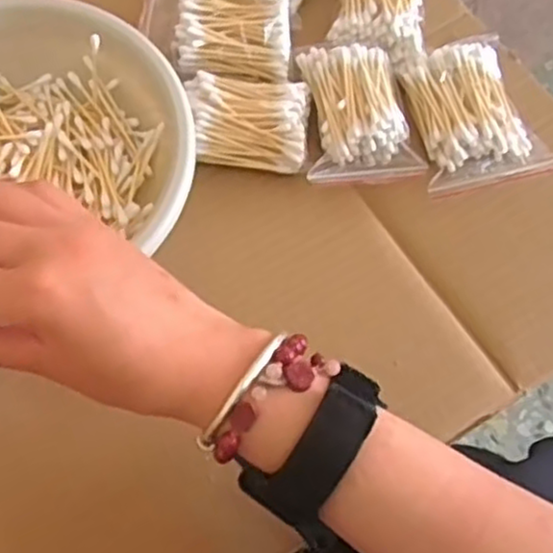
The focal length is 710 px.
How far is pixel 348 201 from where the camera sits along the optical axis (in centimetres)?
44.2

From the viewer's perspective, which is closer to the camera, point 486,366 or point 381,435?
point 381,435

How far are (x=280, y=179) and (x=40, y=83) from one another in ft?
0.529

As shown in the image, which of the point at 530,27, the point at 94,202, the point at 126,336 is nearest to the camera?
the point at 126,336

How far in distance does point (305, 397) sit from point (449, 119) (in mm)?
234

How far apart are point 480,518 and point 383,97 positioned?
258 mm

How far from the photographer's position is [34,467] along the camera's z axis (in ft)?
1.234

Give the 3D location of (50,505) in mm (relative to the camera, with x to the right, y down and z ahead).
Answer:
(-117, 118, 371)

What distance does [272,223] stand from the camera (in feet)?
1.404

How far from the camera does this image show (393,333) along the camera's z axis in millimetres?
407

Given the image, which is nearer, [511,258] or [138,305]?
[138,305]

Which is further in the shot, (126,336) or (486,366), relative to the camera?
(486,366)

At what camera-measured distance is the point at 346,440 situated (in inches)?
10.71

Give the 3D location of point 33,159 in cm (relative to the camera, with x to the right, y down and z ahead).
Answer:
(-13.8, -6.7, 40.0)

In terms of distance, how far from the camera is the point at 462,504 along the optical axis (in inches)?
10.62

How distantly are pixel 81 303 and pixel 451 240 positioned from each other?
24.1 cm

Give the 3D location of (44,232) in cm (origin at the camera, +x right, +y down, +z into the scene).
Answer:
(-8.6, -1.6, 26.3)

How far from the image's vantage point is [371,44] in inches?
18.21

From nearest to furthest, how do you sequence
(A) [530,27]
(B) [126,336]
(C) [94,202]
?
(B) [126,336], (C) [94,202], (A) [530,27]

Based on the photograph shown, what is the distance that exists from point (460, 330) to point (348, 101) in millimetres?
153

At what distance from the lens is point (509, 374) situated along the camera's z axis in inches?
15.54

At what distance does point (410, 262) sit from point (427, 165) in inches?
2.42

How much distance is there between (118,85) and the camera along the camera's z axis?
16.89 inches
